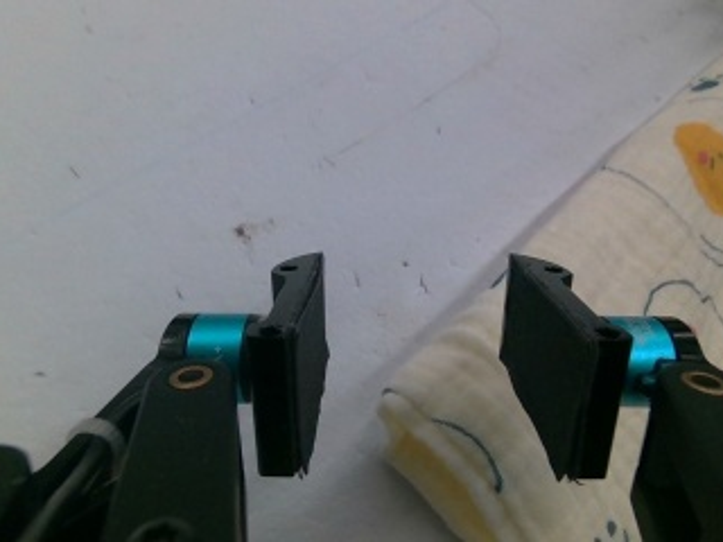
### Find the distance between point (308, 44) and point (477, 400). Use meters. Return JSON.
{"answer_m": 0.166}

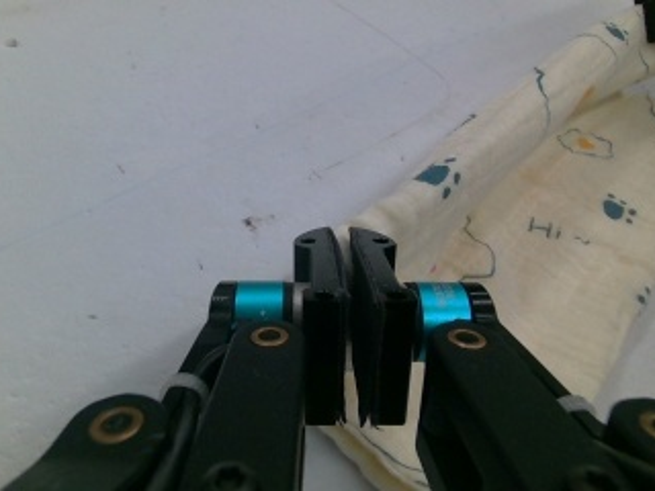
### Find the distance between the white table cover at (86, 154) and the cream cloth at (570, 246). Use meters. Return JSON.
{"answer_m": 0.210}

